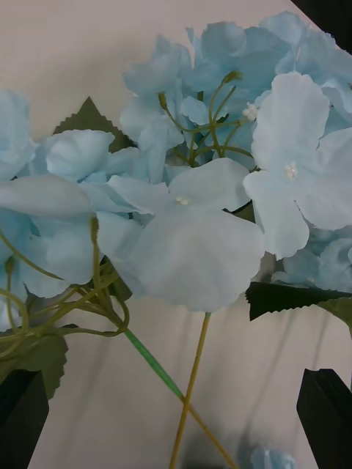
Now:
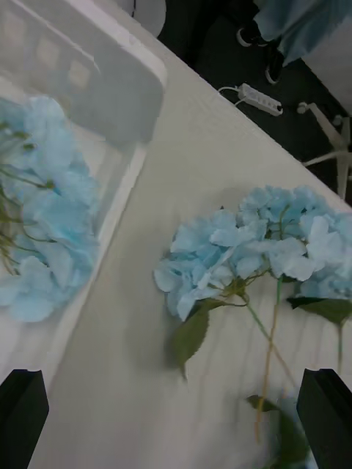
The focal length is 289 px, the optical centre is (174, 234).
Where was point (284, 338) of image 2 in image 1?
[252, 349]
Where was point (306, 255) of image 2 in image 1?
[245, 211]
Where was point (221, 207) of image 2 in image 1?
[87, 102]
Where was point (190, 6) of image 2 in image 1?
out of view
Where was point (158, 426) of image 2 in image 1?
out of view
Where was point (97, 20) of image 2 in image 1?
out of view
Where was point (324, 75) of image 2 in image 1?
out of view
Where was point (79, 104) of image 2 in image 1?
out of view
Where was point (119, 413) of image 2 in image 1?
out of view
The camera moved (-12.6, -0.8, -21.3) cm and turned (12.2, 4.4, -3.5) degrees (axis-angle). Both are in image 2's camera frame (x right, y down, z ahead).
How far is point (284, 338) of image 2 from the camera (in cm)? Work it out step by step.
Same point in image 1: (252, 349)
Lens distortion: small
Without the rotation = (252, 349) rotated by (-12.2, -4.4, 3.5) degrees = (227, 430)
Parallax in y = 430 − 338 = 92 px
Pixels from centre = 430 − 234 = 196 px
Depth = (focal length × move down − pixels from centre × move ahead) ÷ parallax = (289 × (-0.8) − 196 × (-21.3)) ÷ 92 = (-231.2 − (-4174.8)) ÷ 92 = 3943.6 ÷ 92 = 42.9 cm
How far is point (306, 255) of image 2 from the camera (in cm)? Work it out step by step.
Same point in image 1: (245, 211)
Lens distortion: small
Without the rotation = (245, 211) rotated by (-12.2, -4.4, 3.5) degrees = (222, 276)
Parallax in x = 222 − 306 = -84 px
Pixels from centre = 222 − 174 = 48 px
Depth = (focal length × move right − pixels from centre × move ahead) ÷ parallax = (289 × (-12.6) − 48 × (-21.3)) ÷ (-84) = (-3641.4 − (-1022.4)) ÷ (-84) = -2619 ÷ (-84) = 31.2 cm
